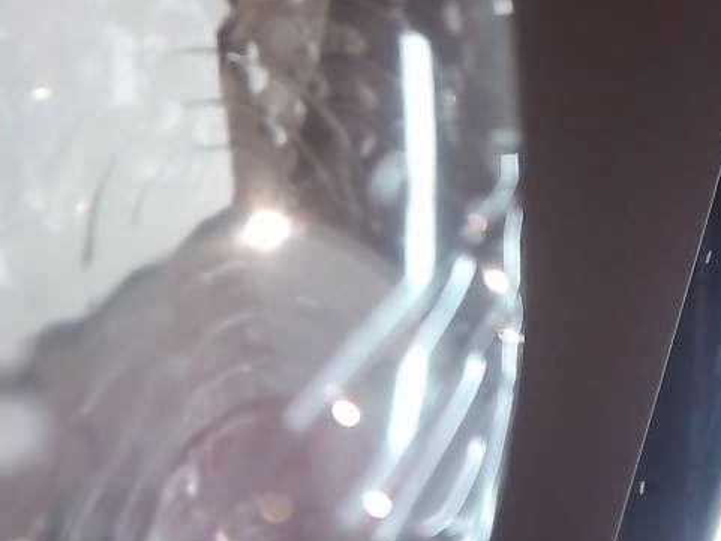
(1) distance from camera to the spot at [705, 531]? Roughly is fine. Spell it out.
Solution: Two hundred sixty-seven centimetres.
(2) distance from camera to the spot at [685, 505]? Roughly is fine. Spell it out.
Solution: Two hundred sixty-eight centimetres.
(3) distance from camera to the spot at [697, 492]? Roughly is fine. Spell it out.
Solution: Two hundred sixty-five centimetres.
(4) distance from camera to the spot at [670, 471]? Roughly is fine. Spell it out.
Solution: Two hundred sixty-eight centimetres.
